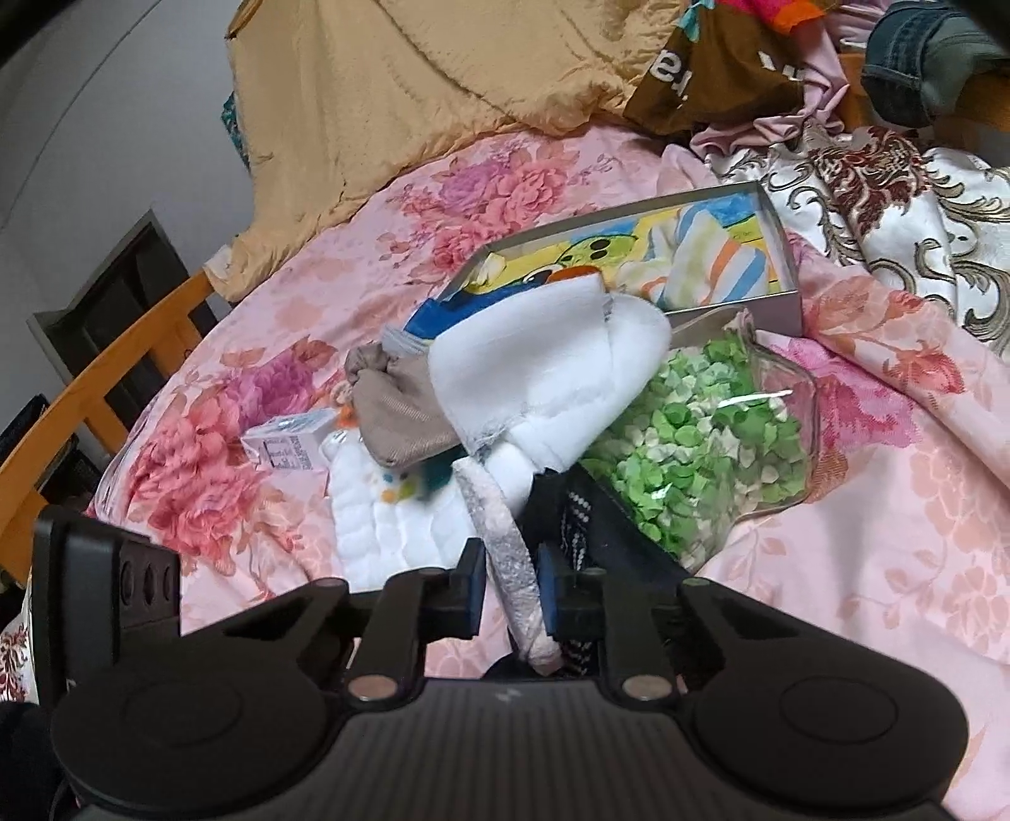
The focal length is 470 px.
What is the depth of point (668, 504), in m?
0.184
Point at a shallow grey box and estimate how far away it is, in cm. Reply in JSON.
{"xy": [776, 312], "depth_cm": 25.4}
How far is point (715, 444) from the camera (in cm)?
19.3
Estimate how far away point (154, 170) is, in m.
1.098
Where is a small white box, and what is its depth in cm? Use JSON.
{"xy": [285, 443], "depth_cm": 37.3}
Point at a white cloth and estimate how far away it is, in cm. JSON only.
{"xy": [534, 354], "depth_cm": 20.5}
